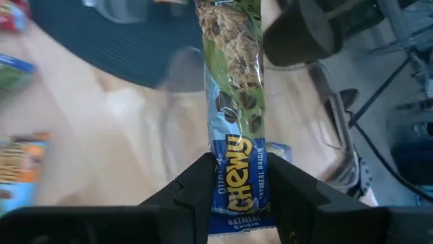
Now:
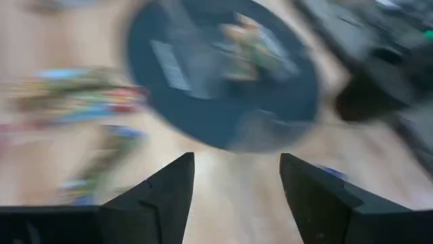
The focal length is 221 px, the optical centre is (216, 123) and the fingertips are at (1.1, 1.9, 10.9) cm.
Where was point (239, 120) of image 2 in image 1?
[168, 56]
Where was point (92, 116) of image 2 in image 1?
out of view
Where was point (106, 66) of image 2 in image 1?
out of view
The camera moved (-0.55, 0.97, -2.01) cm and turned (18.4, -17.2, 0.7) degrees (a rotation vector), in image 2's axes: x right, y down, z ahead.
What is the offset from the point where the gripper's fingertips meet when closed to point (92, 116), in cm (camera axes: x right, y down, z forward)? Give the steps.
Match in image 1: out of view, so can't triangulate
Depth ≈ 26.4 cm
Right of the camera ≈ -15.1 cm
Down from the camera ≈ -0.9 cm
From the fingertips = (right, down, depth) - fingertips = (-15.1, -0.9, 26.4) - (1.1, 1.9, 10.9) = (-16.2, -2.8, 15.5) cm
If I closed now, would that point be between the fingertips? no
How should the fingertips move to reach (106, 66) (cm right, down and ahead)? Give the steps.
Match in image 1: out of view, so can't triangulate
Depth ≈ 29.5 cm
Right of the camera ≈ -14.9 cm
Down from the camera ≈ -7.7 cm
From the fingertips = (right, down, depth) - fingertips = (-14.9, -7.7, 29.5) - (1.1, 1.9, 10.9) = (-16.0, -9.6, 18.6) cm
If I closed now, would that point be between the fingertips? no
